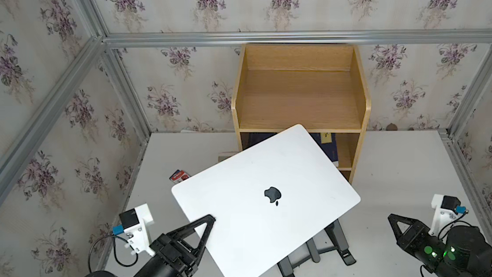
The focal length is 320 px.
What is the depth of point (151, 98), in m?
1.156
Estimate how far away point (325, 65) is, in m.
0.943
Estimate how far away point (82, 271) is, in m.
0.879
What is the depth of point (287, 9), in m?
0.938
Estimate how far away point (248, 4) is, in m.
0.924
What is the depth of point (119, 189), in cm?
109.4
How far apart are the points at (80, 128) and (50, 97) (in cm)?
15.3
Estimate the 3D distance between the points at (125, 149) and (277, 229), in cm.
64.5
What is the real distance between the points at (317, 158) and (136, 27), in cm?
70.5
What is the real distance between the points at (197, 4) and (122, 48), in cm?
29.3
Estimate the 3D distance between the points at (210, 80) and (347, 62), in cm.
47.5
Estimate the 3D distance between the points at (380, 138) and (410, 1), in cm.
48.8
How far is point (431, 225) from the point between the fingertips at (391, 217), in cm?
10.8
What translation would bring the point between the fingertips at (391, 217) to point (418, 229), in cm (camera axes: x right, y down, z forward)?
2.0, 0.5, -10.8
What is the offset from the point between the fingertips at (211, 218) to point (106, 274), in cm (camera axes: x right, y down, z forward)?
-9.6, 4.4, -15.0
